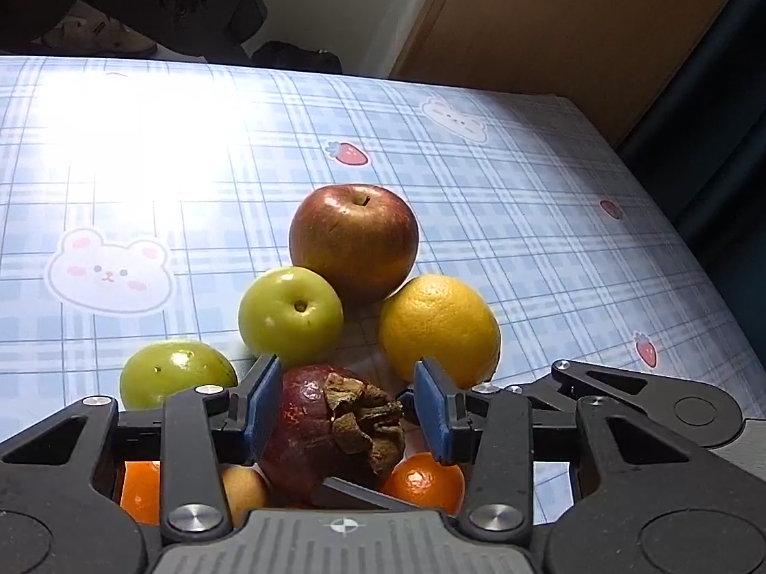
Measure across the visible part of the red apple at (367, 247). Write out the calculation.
Physical size ≈ 6.3 cm
Endpoints: (306, 198), (405, 278)
Apparent size = √((405 − 306)² + (278 − 198)²) = 127 px
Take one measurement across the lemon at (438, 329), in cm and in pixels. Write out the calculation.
Physical size ≈ 5.9 cm
Endpoints: (379, 323), (500, 336)
Apparent size = √((500 − 379)² + (336 − 323)²) = 122 px
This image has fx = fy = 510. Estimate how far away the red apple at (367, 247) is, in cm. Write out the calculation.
Distance from the camera = focal length × physical size / apparent size = 510 × 6.3 / 127 = 25.3 cm
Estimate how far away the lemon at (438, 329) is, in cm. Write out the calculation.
Distance from the camera = focal length × physical size / apparent size = 510 × 5.9 / 122 = 24.7 cm
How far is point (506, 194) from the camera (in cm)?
39.8
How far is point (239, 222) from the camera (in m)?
0.29
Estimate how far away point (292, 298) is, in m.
0.22
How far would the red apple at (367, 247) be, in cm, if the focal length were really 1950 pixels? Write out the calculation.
Distance from the camera = focal length × physical size / apparent size = 1950 × 6.3 / 127 = 96.7 cm
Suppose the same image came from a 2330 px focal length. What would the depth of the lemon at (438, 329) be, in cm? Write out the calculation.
Distance from the camera = focal length × physical size / apparent size = 2330 × 5.9 / 122 = 112.7 cm
